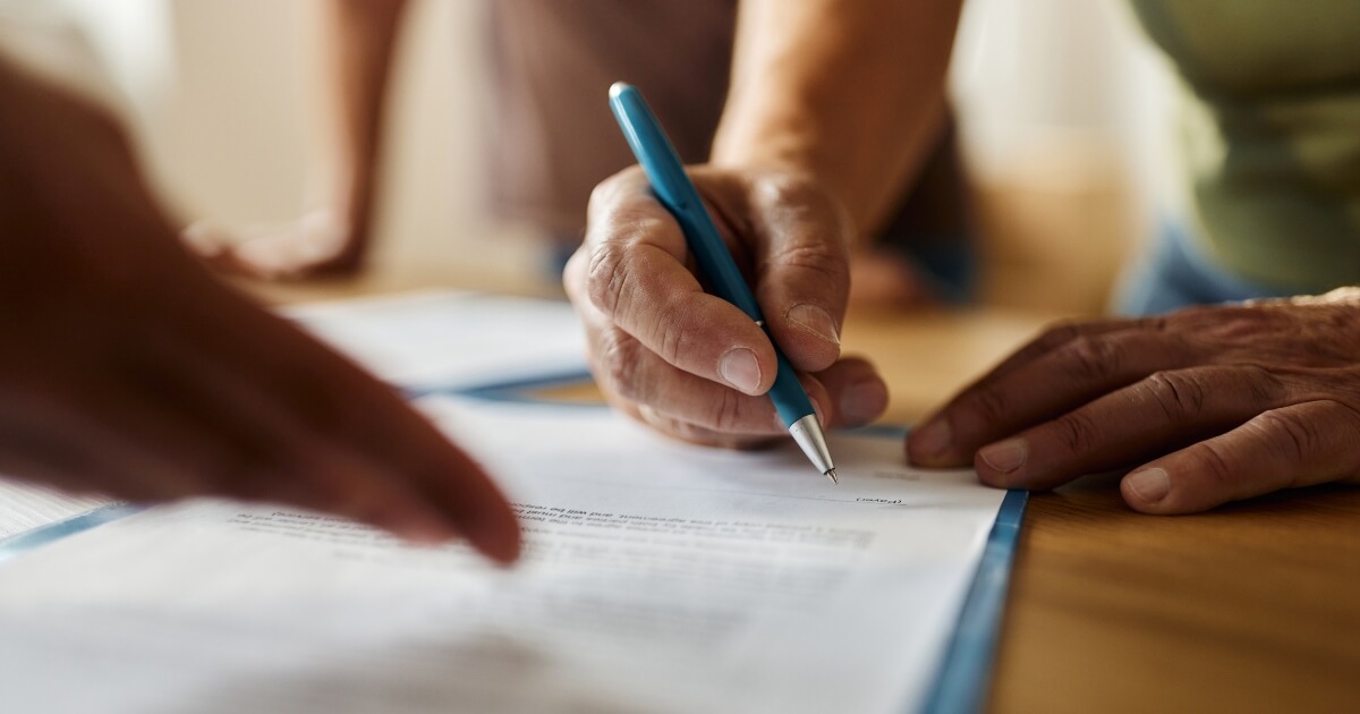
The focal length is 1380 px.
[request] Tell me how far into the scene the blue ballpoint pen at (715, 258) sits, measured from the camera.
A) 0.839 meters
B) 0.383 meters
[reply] B) 0.383 meters
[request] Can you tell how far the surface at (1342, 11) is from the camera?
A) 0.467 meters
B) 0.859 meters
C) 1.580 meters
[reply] A) 0.467 meters
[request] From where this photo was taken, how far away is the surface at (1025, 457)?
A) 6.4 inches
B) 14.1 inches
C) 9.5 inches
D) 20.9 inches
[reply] B) 14.1 inches
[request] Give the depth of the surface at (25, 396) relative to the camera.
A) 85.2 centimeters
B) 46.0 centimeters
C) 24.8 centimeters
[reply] C) 24.8 centimeters
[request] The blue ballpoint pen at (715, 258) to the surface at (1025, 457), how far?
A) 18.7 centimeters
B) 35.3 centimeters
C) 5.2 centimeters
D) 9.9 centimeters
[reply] D) 9.9 centimeters
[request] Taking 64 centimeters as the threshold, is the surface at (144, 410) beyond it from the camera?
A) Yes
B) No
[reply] B) No
